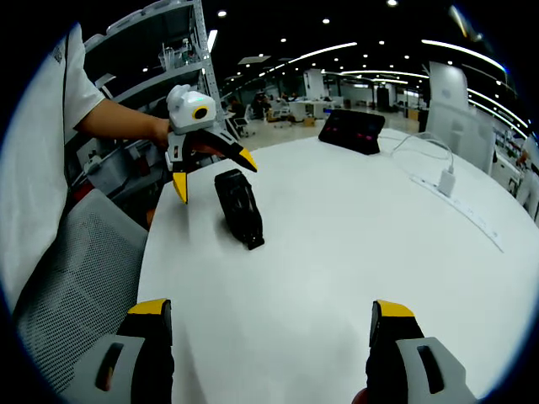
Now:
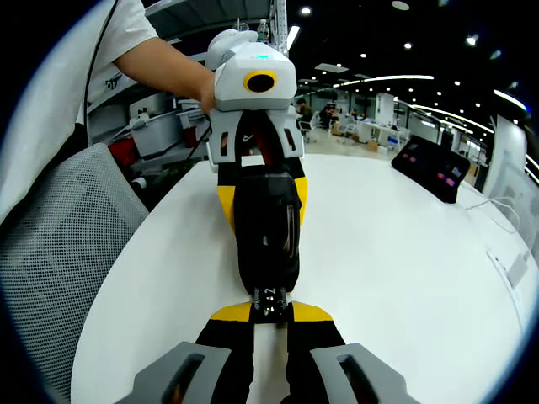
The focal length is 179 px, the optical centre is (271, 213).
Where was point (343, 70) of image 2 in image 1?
[265, 58]
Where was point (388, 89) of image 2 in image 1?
[314, 64]
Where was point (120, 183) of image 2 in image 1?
[119, 214]
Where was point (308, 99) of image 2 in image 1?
[238, 95]
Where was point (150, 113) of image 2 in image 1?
[99, 154]
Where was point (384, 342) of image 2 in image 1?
[326, 242]
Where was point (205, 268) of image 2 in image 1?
[208, 243]
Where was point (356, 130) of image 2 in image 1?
[290, 111]
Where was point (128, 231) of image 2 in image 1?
[137, 250]
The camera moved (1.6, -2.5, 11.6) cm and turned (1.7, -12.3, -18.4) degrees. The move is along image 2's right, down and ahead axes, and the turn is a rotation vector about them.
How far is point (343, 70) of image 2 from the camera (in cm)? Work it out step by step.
Match in image 1: (265, 58)
Lens distortion: too large to triangulate
Depth ≈ 362.6 cm
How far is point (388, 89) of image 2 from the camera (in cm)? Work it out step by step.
Match in image 1: (314, 64)
Lens distortion: too large to triangulate
Depth ≈ 357.3 cm
